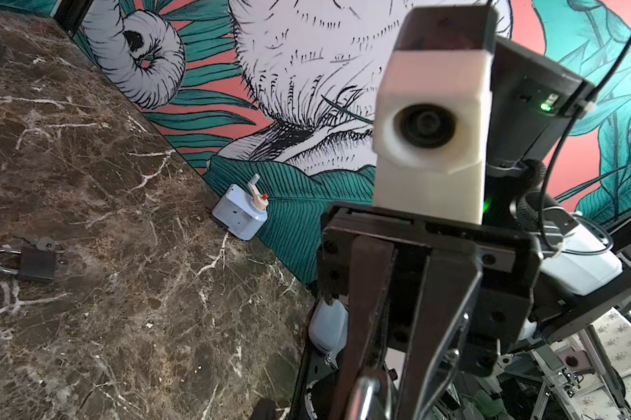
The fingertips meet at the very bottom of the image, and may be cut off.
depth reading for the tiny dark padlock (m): 0.33
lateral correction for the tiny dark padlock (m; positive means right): -0.27
